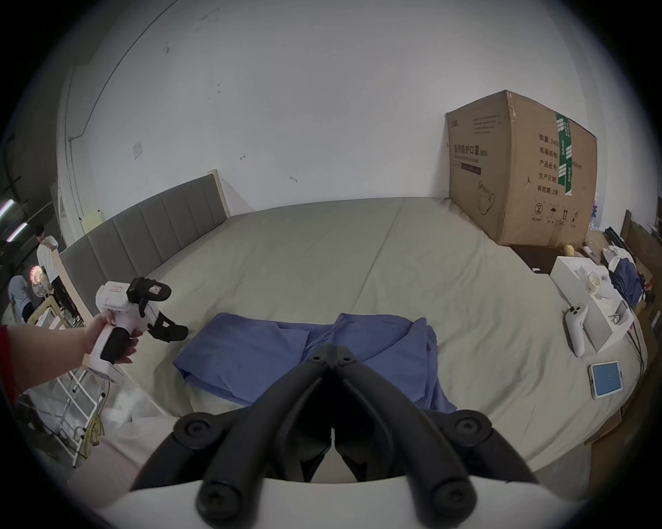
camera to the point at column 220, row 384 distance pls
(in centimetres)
24.5 cm
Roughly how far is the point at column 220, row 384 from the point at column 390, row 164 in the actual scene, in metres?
1.170 m
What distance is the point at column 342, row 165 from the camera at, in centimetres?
103.7 cm
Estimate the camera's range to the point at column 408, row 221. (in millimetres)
706 mm
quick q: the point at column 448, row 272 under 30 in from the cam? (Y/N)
Y
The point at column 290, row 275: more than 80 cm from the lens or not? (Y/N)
N
